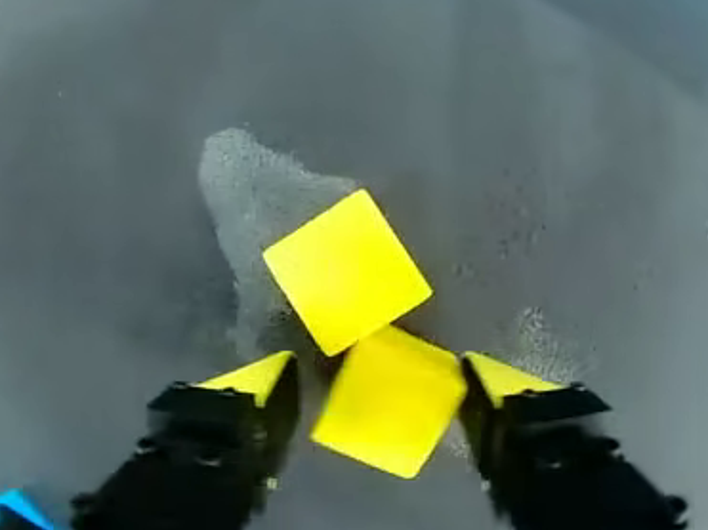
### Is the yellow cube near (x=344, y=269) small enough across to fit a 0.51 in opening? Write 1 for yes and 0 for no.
0

